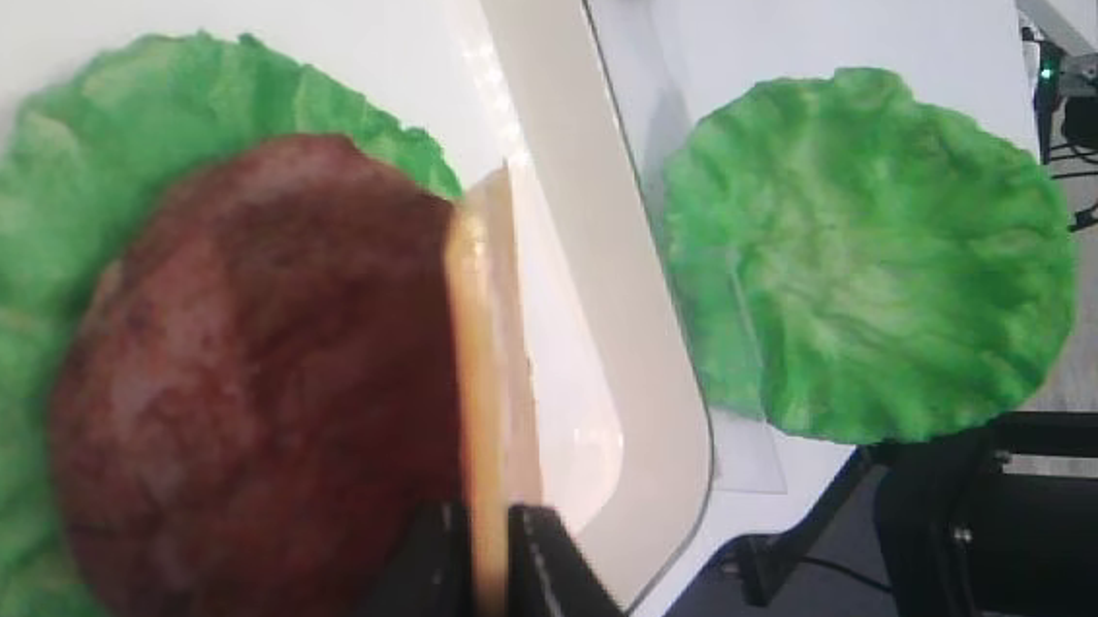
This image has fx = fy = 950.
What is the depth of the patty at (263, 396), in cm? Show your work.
True size: about 8.5 cm
Endpoints: (89, 585), (443, 201)
Size in the image = sqrt((443 - 89)^2 + (585 - 201)^2) = 522 px
Distance = focal length * true size / size in the image = 950 * 8.5 / 522 = 15.5 cm
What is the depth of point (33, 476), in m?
0.140
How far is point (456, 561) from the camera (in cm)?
10.0
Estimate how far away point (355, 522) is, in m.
0.157
